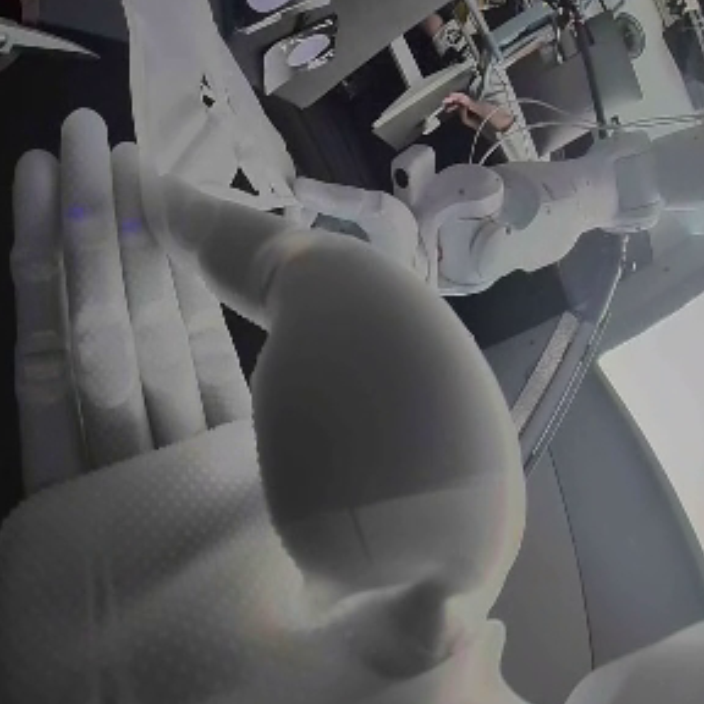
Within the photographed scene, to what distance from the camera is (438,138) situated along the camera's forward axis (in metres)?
2.386

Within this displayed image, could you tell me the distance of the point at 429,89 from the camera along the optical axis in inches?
55.32

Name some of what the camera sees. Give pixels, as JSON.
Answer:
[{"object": "mask", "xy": [194, 79]}]

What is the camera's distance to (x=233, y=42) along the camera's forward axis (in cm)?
35.1

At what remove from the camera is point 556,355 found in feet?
2.380

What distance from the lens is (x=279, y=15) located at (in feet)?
1.162

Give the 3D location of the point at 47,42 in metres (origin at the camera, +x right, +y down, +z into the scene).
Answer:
(-0.172, -0.141, 0.096)

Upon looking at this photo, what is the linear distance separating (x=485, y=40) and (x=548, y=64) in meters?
0.356

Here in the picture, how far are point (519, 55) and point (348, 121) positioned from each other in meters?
1.313

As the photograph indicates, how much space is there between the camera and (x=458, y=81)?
4.836 ft

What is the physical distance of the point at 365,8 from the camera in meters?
0.448

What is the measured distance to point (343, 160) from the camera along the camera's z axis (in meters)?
1.887

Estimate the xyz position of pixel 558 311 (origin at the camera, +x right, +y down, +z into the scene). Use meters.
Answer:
(1.826, -0.201, 2.662)
